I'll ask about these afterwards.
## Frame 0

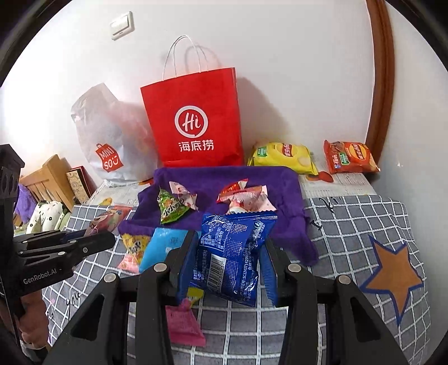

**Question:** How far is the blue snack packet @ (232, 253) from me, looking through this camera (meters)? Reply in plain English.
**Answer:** The depth of the blue snack packet @ (232, 253) is 0.096 m.

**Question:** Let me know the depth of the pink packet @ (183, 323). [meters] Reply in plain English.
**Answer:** The image puts the pink packet @ (183, 323) at a depth of 0.157 m.

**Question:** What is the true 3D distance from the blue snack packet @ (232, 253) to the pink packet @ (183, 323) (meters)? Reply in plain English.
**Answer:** Measured point to point, the blue snack packet @ (232, 253) and the pink packet @ (183, 323) are 0.146 m apart.

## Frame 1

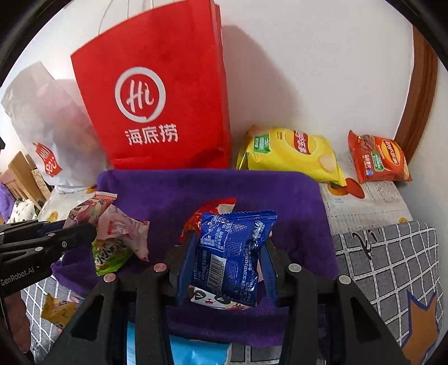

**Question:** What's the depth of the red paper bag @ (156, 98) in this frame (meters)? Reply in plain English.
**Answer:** In this image, the depth of the red paper bag @ (156, 98) is roughly 0.189 m.

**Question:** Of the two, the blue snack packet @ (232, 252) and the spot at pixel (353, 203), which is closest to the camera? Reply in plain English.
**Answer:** Of the blue snack packet @ (232, 252) and the spot at pixel (353, 203), nearest the camera position is the blue snack packet @ (232, 252).

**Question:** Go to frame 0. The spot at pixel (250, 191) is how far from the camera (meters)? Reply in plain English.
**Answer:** The spot at pixel (250, 191) lies at roughly 0.315 m from the camera.

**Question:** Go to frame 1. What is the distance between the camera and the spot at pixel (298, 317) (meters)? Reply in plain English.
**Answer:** The distance between the lens and the spot at pixel (298, 317) is 0.046 m.

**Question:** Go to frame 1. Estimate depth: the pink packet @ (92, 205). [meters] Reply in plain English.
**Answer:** The camera sees the pink packet @ (92, 205) at a depth of 0.127 m.

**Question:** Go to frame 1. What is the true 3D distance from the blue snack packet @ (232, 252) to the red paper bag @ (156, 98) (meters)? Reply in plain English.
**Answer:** From the blue snack packet @ (232, 252) to the red paper bag @ (156, 98) it is 0.206 m.

